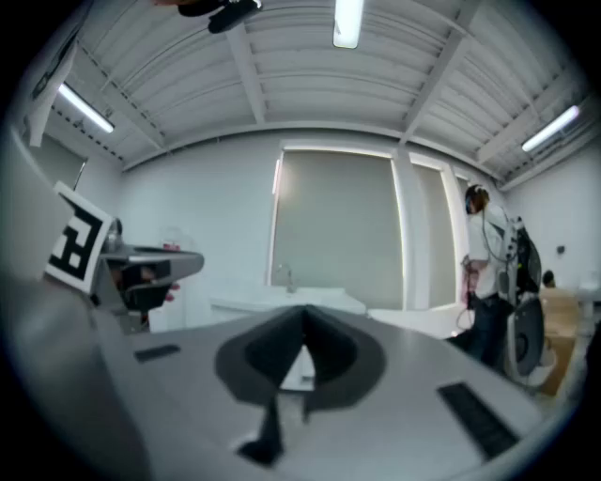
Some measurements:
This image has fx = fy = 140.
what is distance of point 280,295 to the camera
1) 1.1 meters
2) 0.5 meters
1

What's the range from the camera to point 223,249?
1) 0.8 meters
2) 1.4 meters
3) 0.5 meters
2

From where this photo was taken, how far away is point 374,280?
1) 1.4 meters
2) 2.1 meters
1

